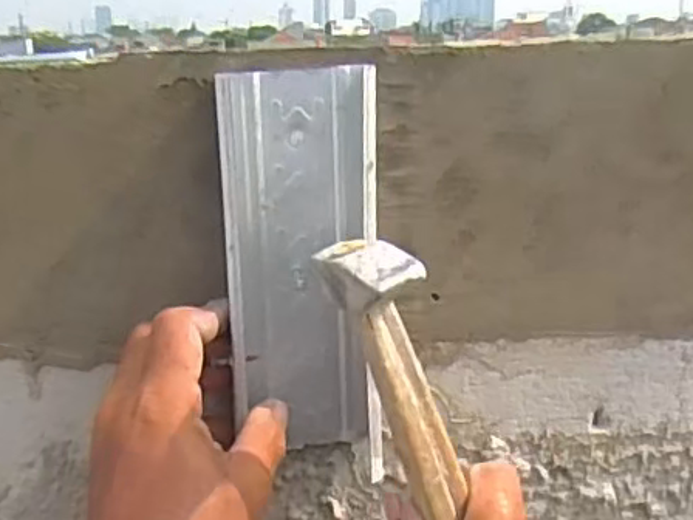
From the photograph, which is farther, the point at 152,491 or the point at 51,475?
the point at 51,475

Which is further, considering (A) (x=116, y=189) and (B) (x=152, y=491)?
(A) (x=116, y=189)

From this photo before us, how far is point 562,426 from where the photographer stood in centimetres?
48.7

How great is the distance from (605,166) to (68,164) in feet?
0.897

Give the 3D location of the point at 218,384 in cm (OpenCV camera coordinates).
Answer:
(-6.4, 6.3, 44.1)

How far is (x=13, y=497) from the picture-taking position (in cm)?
48.1

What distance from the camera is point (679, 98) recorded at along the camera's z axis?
445 mm

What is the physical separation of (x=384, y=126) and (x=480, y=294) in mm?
104

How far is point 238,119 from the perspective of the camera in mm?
435

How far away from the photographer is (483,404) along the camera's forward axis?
0.481m

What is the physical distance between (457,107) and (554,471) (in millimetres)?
210

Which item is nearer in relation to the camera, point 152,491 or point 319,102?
point 152,491

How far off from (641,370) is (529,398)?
0.063m

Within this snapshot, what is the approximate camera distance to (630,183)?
45.6cm

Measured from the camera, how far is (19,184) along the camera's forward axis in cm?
44.2

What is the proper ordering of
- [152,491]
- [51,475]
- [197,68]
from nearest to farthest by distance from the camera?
[152,491] → [197,68] → [51,475]

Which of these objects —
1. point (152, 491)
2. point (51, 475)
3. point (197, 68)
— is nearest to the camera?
point (152, 491)

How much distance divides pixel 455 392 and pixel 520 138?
0.141 m

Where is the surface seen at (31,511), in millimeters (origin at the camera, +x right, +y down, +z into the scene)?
(-173, 139, 481)

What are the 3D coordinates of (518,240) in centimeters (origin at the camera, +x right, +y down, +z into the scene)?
(9.1, -1.0, 46.1)

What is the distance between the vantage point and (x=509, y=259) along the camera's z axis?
464mm

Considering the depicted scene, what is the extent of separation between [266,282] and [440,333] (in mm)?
97

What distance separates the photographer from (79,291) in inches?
17.88
